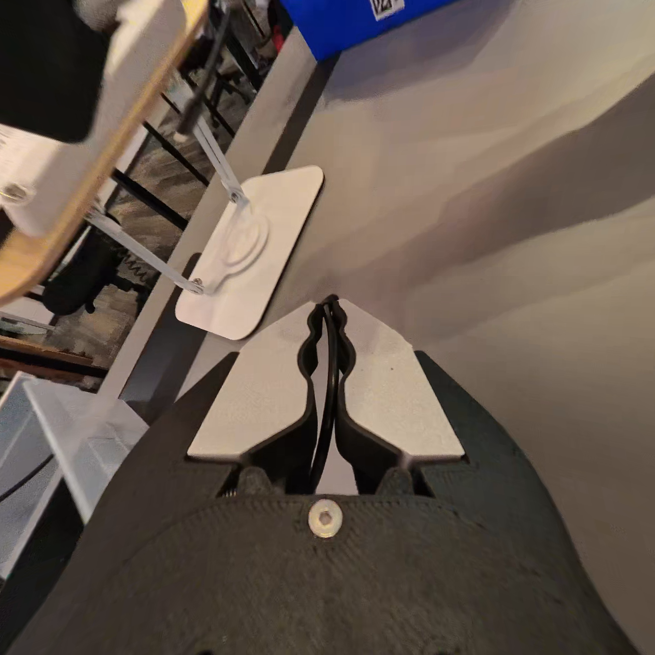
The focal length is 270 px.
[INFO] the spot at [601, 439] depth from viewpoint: 13.1 centimeters
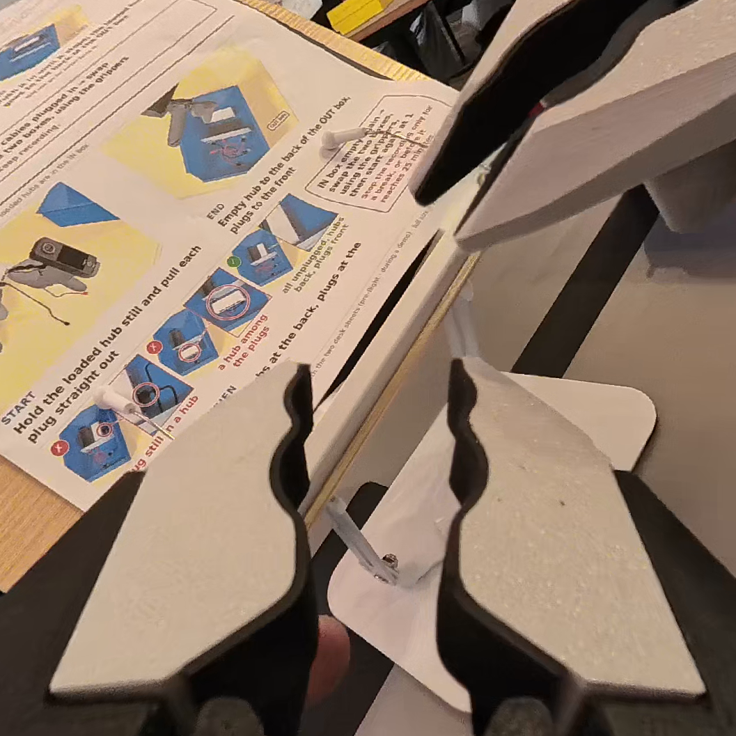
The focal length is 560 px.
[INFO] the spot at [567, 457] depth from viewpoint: 9.3 centimeters
